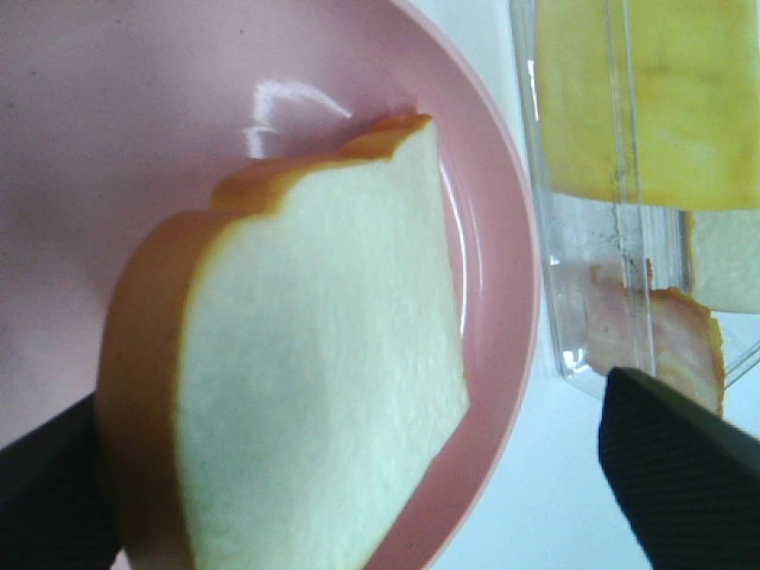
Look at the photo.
<question>What offset, measured in the gripper's frame, separates the fingertips from the round pink plate at <286, 107>? Report lengths in cm.</question>
<answer>left: 2.7, up: 5.2, forward: 8.4</answer>
